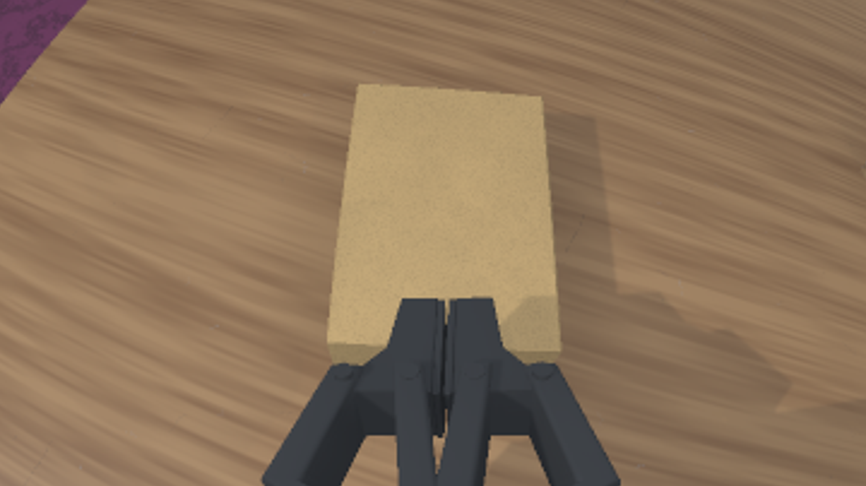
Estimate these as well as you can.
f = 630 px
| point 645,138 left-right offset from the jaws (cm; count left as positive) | -9 |
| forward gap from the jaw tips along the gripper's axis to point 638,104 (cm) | 17 |
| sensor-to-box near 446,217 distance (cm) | 22 |
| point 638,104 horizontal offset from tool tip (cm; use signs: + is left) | -9 |
